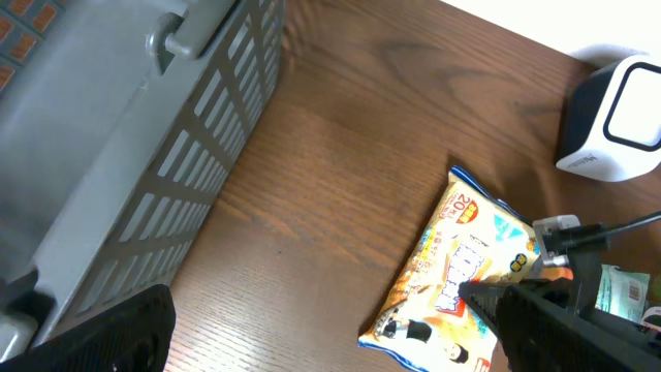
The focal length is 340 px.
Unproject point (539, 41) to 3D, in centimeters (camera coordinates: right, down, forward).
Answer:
(27.4, -19.3, 44.1)

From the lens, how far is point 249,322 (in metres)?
0.360

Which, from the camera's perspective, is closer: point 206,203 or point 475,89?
point 206,203

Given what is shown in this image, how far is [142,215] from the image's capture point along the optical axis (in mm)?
172

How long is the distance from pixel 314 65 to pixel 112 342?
0.381 m

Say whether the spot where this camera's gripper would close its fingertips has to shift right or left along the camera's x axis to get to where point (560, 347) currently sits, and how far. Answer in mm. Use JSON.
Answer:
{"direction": "right", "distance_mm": 47}

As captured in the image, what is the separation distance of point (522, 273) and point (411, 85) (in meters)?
0.247

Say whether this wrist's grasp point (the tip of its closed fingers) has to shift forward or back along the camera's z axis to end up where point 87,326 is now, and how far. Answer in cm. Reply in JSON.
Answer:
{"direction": "back", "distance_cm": 2.4}

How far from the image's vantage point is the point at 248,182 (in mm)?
380

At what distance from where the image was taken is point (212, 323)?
35.6 centimetres

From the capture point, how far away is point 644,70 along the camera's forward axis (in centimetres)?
34.8

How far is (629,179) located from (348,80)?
383 millimetres

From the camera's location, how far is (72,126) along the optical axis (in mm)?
344

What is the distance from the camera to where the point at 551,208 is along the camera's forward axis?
411 millimetres

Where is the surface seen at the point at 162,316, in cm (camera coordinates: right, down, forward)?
(-4.8, 3.6, 9.3)

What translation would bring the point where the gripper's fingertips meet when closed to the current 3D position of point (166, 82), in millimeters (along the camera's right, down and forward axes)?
(-69, -78, 45)

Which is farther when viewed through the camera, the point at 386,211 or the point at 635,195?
the point at 635,195

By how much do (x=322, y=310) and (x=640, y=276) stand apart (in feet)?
1.208

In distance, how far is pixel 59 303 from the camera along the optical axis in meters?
0.124

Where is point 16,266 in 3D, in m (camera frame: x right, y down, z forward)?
(-0.309, 0.077, 0.323)

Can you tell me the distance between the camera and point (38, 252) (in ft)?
0.407

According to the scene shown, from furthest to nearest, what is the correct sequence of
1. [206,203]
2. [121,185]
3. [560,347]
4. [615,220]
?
[615,220]
[206,203]
[121,185]
[560,347]

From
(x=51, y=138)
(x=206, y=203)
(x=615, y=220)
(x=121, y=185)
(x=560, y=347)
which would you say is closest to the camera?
(x=560, y=347)

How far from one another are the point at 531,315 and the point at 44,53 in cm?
46.4

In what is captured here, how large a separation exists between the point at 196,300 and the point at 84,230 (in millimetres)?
257

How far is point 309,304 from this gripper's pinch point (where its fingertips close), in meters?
0.290

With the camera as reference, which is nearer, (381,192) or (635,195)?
(381,192)
